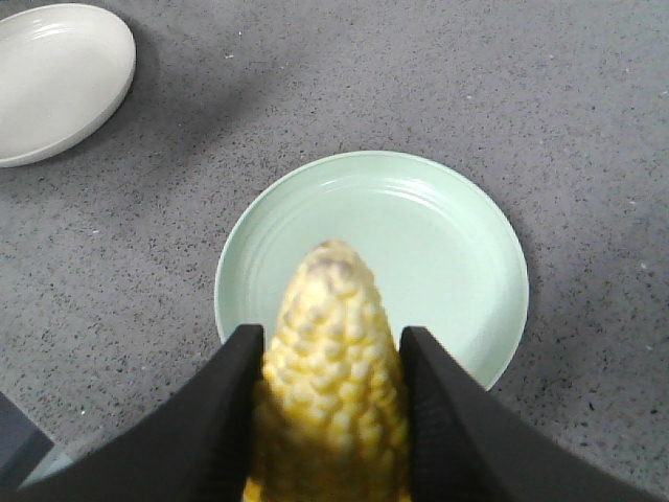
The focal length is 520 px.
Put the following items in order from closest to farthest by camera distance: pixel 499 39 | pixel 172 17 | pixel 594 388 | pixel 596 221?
pixel 594 388 < pixel 596 221 < pixel 499 39 < pixel 172 17

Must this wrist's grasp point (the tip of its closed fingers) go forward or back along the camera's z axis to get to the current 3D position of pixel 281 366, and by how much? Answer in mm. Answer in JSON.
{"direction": "back", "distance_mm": 29}

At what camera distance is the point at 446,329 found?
1.066ft

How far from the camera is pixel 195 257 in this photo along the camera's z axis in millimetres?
379

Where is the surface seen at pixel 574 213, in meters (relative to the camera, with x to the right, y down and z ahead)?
(0.170, -0.013, 0.364)

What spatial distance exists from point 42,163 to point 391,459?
0.45 meters

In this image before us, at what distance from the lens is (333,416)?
8.9 centimetres

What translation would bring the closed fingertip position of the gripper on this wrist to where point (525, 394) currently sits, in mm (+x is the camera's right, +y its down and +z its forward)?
(114, 67, 186)

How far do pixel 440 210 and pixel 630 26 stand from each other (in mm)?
265

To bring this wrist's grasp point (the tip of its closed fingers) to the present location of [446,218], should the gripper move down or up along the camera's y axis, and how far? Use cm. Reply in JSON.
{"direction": "up", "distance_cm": 4.0}

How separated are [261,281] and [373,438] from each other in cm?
26.7

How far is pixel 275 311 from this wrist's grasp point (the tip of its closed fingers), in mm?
227

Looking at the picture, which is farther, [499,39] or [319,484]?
[499,39]

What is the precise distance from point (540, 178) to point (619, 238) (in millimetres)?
68

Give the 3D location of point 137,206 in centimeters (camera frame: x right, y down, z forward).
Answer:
(-15.4, -2.0, 40.8)

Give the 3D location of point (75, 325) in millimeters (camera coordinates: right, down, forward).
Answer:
(-179, 66, 362)

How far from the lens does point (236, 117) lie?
0.45m

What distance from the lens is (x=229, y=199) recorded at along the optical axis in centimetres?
40.3

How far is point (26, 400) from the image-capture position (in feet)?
1.11

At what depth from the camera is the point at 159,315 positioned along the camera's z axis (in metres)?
0.36

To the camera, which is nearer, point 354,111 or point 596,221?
point 596,221

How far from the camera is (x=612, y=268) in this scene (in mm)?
341

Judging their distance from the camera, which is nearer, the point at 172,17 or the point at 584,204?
the point at 584,204

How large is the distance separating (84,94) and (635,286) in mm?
470

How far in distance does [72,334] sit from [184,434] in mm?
330

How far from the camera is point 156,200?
410mm

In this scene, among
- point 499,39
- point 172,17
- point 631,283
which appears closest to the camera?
point 631,283
